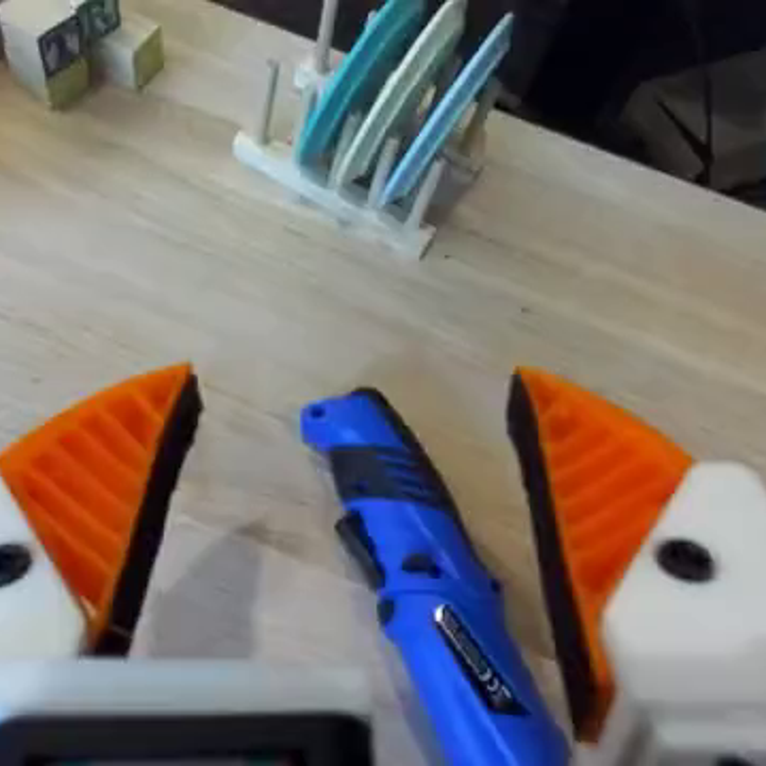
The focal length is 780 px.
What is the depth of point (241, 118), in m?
0.478
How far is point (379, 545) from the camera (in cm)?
34.2
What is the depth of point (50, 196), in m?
0.435
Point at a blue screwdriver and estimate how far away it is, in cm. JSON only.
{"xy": [413, 586], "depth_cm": 32.9}
